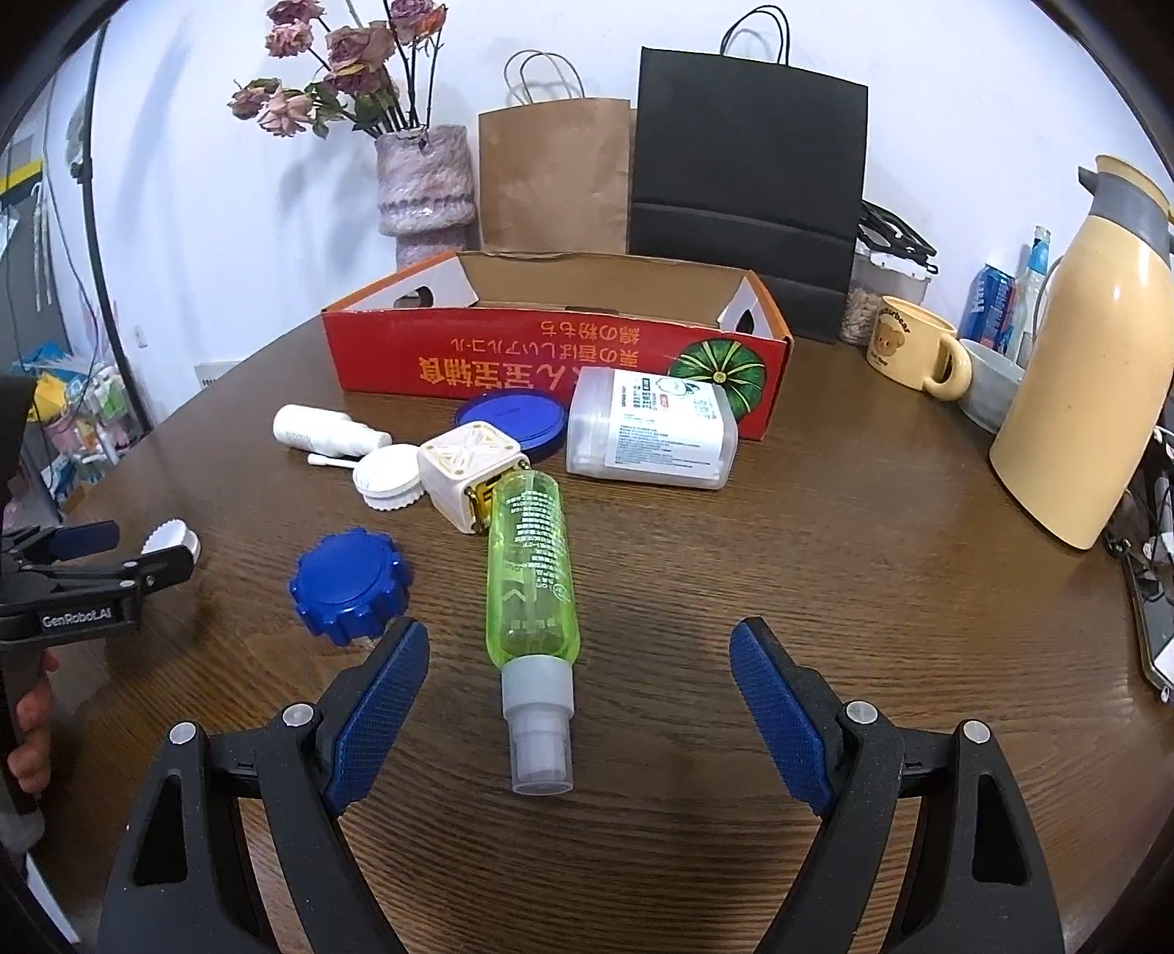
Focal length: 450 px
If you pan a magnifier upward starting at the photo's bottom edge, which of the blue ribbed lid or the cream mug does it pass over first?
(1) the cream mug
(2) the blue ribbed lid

(2)

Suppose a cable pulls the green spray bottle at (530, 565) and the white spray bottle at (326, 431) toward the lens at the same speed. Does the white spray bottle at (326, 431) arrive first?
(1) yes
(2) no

(2)

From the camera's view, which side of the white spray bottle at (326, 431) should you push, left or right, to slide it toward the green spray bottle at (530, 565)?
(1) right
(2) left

(2)

